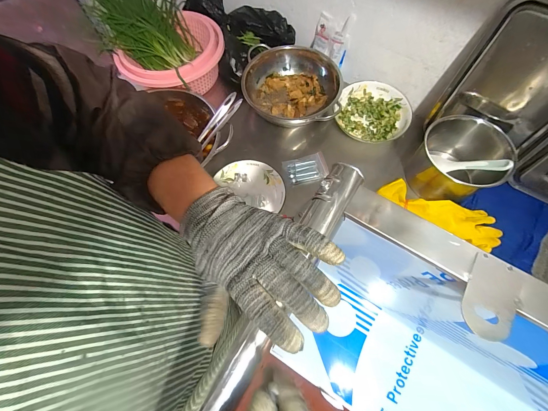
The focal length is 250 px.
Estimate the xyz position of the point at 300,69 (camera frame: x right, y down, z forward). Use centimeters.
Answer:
(7.6, -39.2, 73.1)

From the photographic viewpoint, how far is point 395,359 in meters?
0.448

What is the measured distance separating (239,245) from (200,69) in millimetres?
591

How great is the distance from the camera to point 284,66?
2.489ft

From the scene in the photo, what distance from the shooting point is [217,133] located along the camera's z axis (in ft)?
1.947

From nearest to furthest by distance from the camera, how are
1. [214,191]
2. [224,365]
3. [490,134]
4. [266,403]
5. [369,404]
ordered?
[266,403], [224,365], [214,191], [369,404], [490,134]

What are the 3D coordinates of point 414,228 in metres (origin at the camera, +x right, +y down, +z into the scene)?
(0.133, 0.022, 0.238)

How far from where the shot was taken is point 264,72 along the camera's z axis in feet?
2.384

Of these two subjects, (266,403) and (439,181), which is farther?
(439,181)

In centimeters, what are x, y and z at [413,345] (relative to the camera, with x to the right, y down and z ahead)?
(25.0, 25.1, 45.5)

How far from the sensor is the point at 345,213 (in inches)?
9.63

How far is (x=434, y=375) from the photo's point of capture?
43.7 cm

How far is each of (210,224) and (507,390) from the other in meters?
0.574

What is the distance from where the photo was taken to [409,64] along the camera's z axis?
0.643 m

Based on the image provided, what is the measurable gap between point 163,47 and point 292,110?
1.313 feet

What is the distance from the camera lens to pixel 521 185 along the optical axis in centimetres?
59.7

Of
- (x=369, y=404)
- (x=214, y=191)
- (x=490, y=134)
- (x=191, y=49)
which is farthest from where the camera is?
(x=191, y=49)

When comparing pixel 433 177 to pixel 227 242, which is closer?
pixel 227 242

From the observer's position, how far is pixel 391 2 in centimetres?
57.0

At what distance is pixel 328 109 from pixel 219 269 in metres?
0.544

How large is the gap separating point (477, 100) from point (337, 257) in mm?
745

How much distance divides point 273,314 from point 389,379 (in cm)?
38.8
